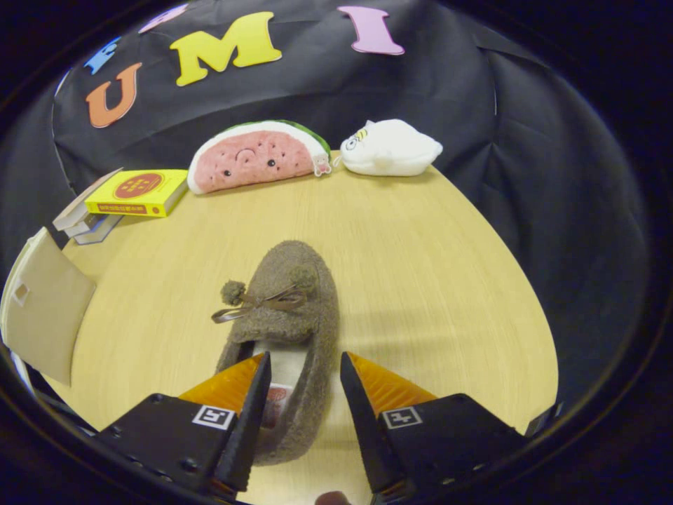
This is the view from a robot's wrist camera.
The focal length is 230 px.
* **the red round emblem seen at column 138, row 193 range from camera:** 347 mm.
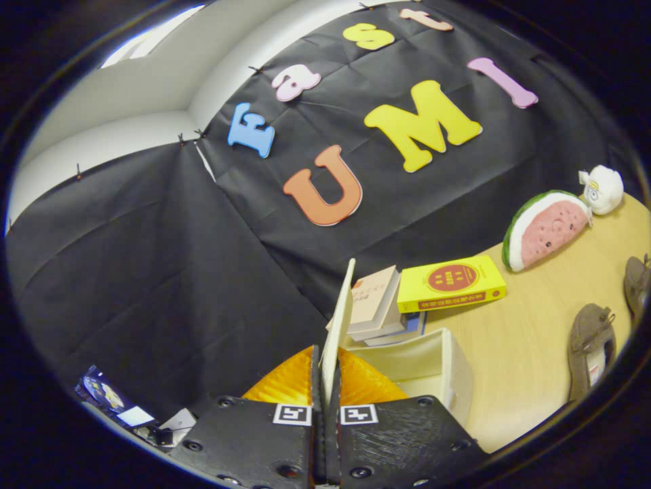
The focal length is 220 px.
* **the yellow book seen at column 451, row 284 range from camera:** 443 mm.
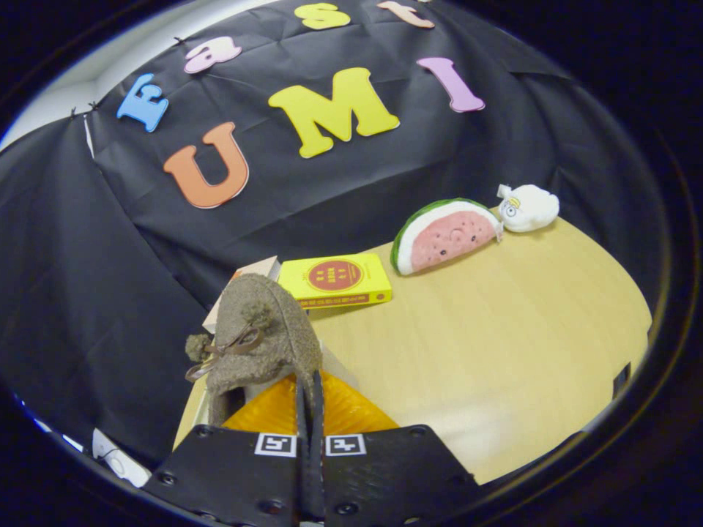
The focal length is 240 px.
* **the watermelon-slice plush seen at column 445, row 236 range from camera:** 524 mm.
